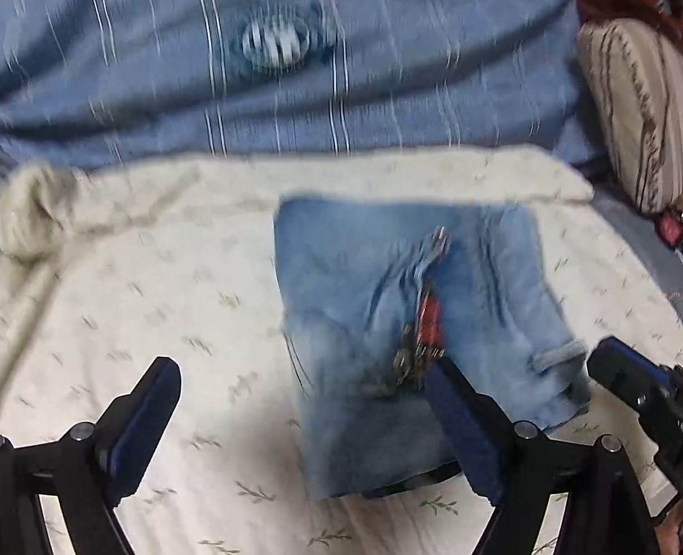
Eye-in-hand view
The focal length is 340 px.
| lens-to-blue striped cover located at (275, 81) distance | 37.7cm |
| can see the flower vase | NO |
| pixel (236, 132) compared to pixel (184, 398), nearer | pixel (184, 398) |
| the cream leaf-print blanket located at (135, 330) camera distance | 25.4cm |
